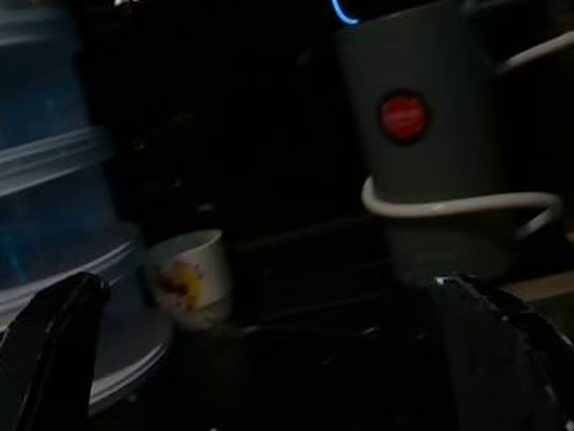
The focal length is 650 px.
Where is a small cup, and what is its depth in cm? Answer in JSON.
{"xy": [186, 264], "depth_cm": 61.9}
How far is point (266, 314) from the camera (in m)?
0.625
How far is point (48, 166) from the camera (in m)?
0.499
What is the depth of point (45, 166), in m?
0.499
